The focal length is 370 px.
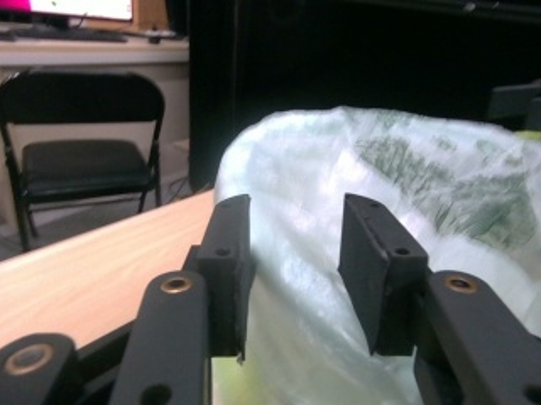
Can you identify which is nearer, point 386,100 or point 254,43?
point 386,100

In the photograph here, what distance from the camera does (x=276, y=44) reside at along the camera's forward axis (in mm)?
1599

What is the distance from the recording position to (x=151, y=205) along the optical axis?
5.437 ft

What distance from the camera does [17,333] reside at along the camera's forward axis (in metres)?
0.362

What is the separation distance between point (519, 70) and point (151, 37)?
5.256 ft

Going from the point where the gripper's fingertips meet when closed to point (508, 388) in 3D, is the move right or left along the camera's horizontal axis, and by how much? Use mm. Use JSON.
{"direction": "right", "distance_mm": 22}

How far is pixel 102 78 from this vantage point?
96.8 cm

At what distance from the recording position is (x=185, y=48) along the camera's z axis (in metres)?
1.773

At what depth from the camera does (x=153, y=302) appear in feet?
0.203

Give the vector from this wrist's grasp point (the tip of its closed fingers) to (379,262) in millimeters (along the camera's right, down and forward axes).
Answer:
(16, 5, -37)

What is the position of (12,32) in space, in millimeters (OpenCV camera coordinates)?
(-978, -645, 1359)

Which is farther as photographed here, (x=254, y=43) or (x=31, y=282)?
(x=254, y=43)

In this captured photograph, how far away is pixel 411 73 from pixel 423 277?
4.461ft

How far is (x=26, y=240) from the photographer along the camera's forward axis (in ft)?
3.702

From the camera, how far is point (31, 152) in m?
1.237

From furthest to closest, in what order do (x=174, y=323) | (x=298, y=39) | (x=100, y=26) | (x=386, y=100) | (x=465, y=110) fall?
1. (x=100, y=26)
2. (x=298, y=39)
3. (x=386, y=100)
4. (x=465, y=110)
5. (x=174, y=323)

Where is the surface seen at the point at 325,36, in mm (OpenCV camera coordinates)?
(215, -654, 1442)

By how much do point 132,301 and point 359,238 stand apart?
0.394 metres

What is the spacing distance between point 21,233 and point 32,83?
1.579ft

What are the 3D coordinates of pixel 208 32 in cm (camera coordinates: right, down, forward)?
(-25.4, -69.9, 149.9)

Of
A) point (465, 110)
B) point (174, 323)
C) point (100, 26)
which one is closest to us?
point (174, 323)

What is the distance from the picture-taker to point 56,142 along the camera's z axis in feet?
4.385

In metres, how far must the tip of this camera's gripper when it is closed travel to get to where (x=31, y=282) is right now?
0.433

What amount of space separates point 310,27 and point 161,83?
0.749m

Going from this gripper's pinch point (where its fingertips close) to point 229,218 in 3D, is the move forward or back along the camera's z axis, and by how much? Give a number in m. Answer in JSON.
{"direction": "back", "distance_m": 0.023}

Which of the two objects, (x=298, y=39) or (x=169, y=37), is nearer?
(x=298, y=39)

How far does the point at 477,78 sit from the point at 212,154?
1137 millimetres
